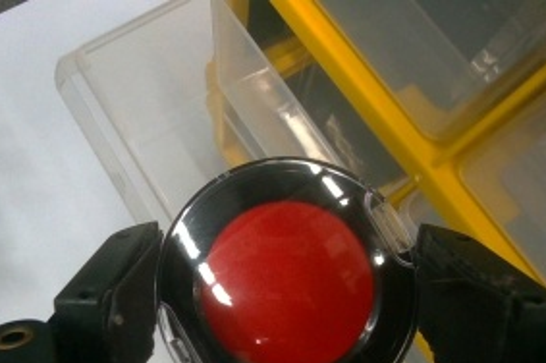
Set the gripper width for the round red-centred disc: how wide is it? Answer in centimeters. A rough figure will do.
3 centimetres
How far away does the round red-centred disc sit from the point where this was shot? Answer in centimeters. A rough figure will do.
8 centimetres
